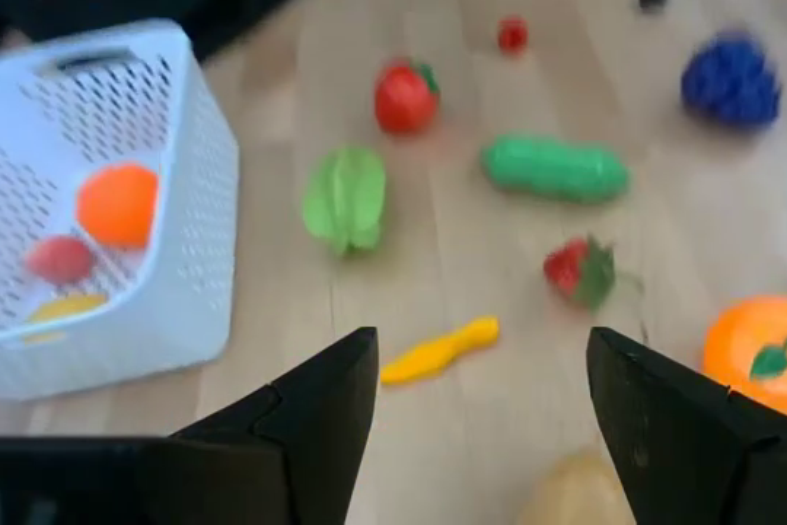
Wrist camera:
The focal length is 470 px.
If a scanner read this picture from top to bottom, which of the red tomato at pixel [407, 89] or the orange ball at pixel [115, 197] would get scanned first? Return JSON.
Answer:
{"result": "the red tomato"}
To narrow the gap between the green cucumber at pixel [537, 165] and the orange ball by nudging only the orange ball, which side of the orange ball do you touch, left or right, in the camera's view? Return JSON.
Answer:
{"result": "left"}
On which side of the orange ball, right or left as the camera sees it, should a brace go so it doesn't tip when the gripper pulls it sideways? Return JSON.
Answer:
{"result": "right"}
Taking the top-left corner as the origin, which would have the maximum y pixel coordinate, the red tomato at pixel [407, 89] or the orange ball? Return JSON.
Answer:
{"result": "the orange ball"}
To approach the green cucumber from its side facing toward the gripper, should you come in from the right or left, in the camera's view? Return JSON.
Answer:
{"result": "left"}
